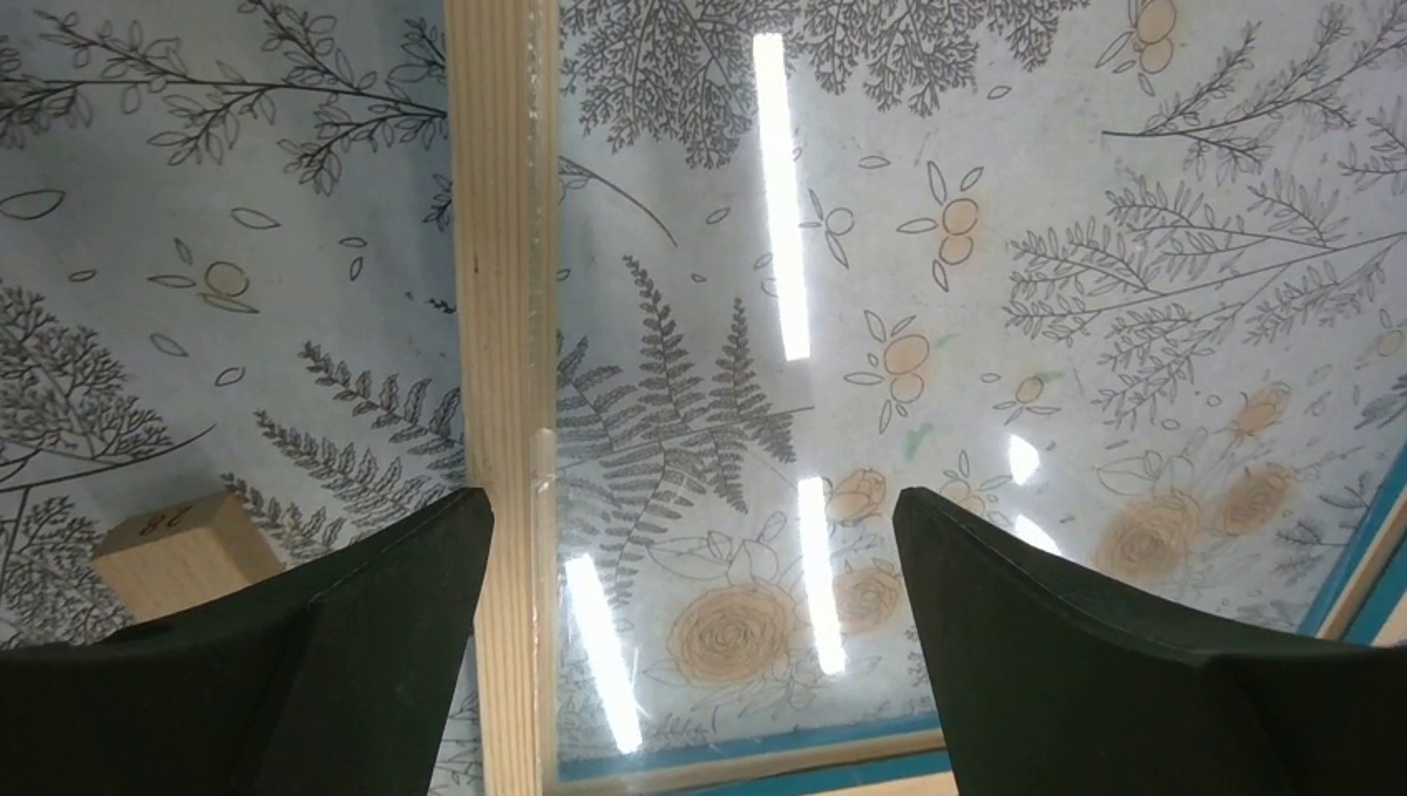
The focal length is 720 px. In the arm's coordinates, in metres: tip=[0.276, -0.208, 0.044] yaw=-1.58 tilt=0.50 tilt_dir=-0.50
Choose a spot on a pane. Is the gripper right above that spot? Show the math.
Pane: at (984, 256)
Where the gripper would land: (664, 425)
Gap right in the image ≈ 0.083 m
Gap up in the image ≈ 0.039 m
Image right, in the arm's axes = (cos(yaw), sin(yaw)) = (cos(-1.58), sin(-1.58)) = (-0.009, -1.000)
Image up, in the arm's axes = (-sin(yaw), cos(yaw)) = (1.000, -0.009)
Move = gap right · image right + gap up · image up = 0.083 · (-0.009, -1.000) + 0.039 · (1.000, -0.009) = (0.038, -0.083) m
Target = tip + move = (0.276, -0.208) + (0.038, -0.083) = (0.314, -0.291) m
Length of the move = √(0.038² + (-0.083)²) = 0.091 m
Lined up (within 0.02 m)? 0.091 ≥ 0.02, so no
